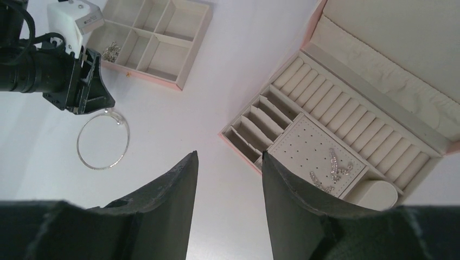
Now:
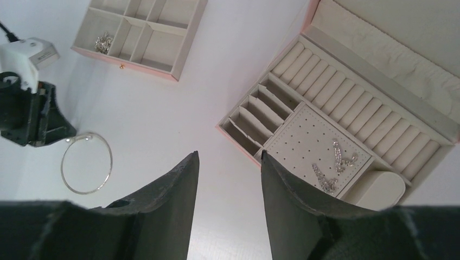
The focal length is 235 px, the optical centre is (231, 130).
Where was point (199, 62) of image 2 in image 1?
[203, 73]
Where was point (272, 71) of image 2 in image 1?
[273, 83]
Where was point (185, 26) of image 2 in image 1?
[191, 39]
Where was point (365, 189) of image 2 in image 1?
[360, 197]
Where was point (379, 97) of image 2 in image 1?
[373, 111]
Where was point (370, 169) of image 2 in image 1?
[364, 179]
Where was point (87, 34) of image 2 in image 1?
[96, 43]
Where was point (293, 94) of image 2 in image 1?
[292, 105]
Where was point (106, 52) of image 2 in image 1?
[113, 60]
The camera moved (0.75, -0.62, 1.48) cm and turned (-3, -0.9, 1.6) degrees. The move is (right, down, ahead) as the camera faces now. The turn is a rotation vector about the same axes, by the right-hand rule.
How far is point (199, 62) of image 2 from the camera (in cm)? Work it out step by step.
In image 1: (203, 73)
Lens distortion: small
Without the rotation = (203, 73) rotated by (3, 0.9, -1.6) degrees = (205, 61)
Shift in x = 205 - 199 = 6 px, too small to triangulate
Depth ≈ 41.9 cm
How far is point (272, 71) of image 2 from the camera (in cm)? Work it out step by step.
In image 1: (273, 83)
Lens distortion: small
Without the rotation = (273, 83) rotated by (3, 0.9, -1.6) degrees = (276, 69)
Shift in x = 276 - 272 = 4 px, too small to triangulate
Depth ≈ 31.8 cm
